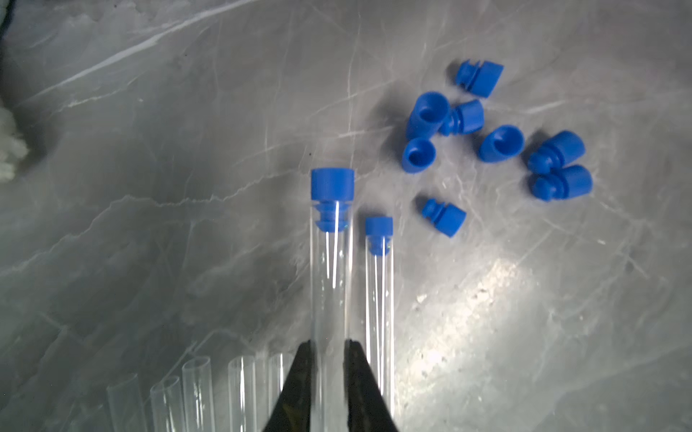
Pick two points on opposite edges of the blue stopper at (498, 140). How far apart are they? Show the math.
Actual size ≈ 1.5 cm
Edge pixels: (494, 130), (506, 159)
Size in the image = √((506 − 494)² + (159 − 130)²) = 31 px
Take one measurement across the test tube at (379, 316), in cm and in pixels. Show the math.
Actual size ≈ 1.6 cm
Edge pixels: (365, 317), (393, 316)
Size in the image = √((393 − 365)² + (317 − 316)²) = 28 px
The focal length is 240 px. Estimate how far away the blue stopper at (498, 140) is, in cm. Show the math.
Depth = focal length × actual size / size in the image = 240 × 1.5 / 31 = 11.6 cm
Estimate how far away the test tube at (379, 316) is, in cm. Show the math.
Depth = focal length × actual size / size in the image = 240 × 1.6 / 28 = 13.7 cm
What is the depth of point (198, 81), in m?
0.159
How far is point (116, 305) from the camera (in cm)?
16.1
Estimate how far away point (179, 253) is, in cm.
15.8
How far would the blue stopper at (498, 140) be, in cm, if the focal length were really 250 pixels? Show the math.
Depth = focal length × actual size / size in the image = 250 × 1.5 / 31 = 12.1 cm
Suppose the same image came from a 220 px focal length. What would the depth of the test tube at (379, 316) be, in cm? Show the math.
Depth = focal length × actual size / size in the image = 220 × 1.6 / 28 = 12.6 cm
